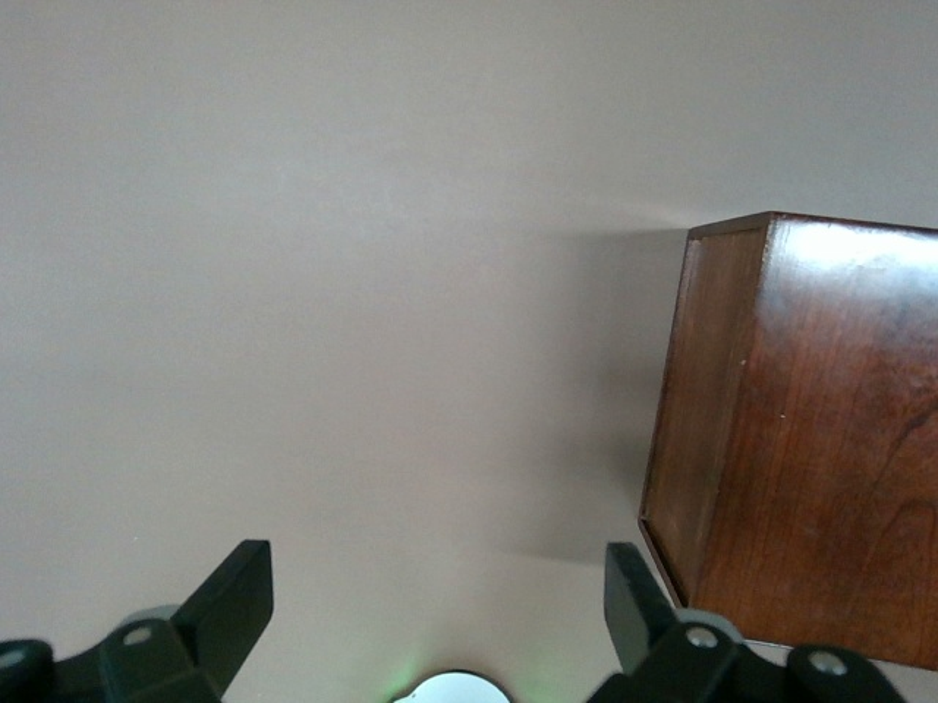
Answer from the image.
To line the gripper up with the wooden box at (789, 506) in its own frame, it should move 259 mm to the right and 79 mm down.
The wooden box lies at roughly 445 mm from the camera.
